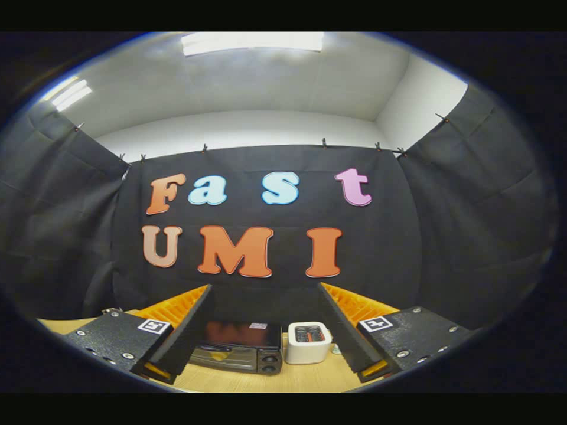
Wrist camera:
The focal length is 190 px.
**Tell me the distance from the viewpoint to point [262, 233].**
985mm

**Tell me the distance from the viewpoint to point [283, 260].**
940mm

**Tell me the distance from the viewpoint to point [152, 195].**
1081mm

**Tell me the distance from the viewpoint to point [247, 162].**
1155mm

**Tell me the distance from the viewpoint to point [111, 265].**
851mm

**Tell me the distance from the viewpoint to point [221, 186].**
1097mm

